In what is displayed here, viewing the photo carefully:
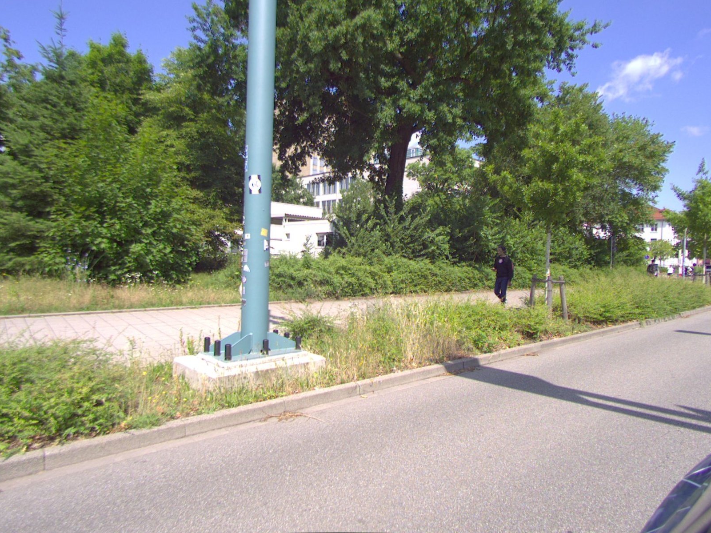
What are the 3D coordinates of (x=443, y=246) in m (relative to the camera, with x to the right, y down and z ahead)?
(3.31, -0.72, 16.83)

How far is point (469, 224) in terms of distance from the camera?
747 inches

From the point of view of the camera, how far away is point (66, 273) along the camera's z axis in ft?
38.0

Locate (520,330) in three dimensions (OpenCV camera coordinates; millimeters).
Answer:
(3198, 1192, 8705)

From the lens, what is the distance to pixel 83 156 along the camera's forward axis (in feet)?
37.9

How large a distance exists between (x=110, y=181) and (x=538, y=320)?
1126 cm

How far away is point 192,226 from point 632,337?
38.4 ft

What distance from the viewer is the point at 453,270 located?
55.2 ft

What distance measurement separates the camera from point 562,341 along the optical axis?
837 cm

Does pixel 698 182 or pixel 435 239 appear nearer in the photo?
pixel 435 239

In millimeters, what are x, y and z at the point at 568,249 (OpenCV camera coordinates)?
(11804, -887, 24920)

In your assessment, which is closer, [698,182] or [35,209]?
[35,209]

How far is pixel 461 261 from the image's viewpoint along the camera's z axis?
18.4 meters

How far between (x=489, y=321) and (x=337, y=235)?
11.7 m

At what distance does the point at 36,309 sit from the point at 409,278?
34.5ft

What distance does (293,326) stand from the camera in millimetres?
6436

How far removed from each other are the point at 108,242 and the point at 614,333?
12.6 metres

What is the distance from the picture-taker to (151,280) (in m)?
11.0

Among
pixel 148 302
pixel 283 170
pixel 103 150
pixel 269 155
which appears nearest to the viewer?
pixel 269 155

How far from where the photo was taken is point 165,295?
10.8 m

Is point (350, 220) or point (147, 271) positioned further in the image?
point (350, 220)

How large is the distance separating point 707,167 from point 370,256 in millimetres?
15651

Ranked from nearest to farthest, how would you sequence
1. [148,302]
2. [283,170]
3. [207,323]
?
[207,323], [148,302], [283,170]
